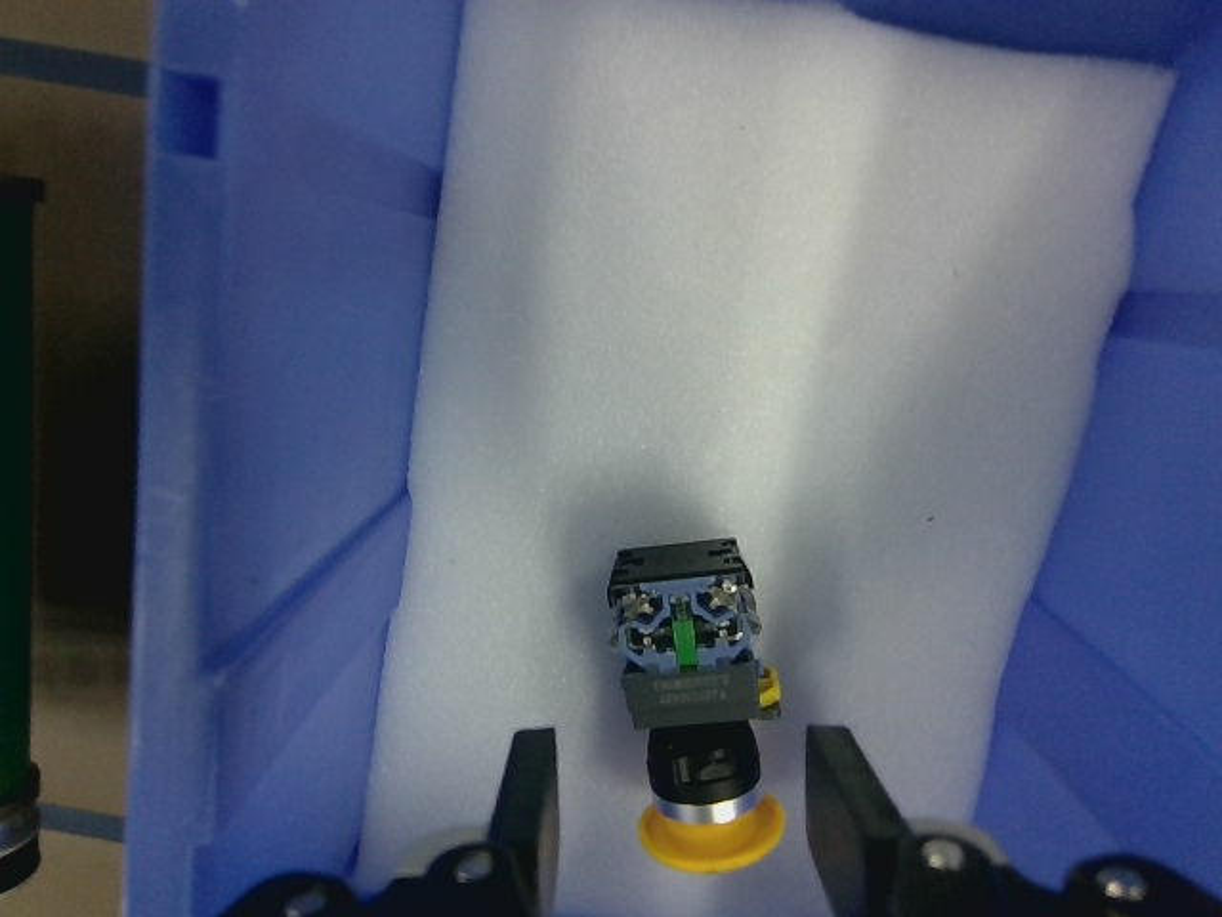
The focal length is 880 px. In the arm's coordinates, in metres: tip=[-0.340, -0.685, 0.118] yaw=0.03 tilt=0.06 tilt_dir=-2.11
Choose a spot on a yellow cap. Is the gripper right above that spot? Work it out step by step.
Yellow cap: at (694, 849)
Going straight down, the gripper lands at: (672, 661)
Offset right in the picture ≈ 0.005 m
Offset up in the picture ≈ -0.051 m
Picture right, in the arm's axes = (cos(yaw), sin(yaw)) = (cos(0.03), sin(0.03)) = (1.000, 0.030)
Picture up, in the arm's axes = (-sin(yaw), cos(yaw)) = (-0.030, 1.000)
Move = offset right × picture right + offset up × picture up = 0.005 × (1.000, 0.030) + (-0.051) × (-0.030, 1.000) = (0.007, -0.051) m
New position = tip + move = (-0.340, -0.685) + (0.007, -0.051) = (-0.333, -0.736) m
Distance to move = √(0.007² + (-0.051)²) = 0.051 m
Lined up (within 0.02 m)? 0.051 ≥ 0.02, so no
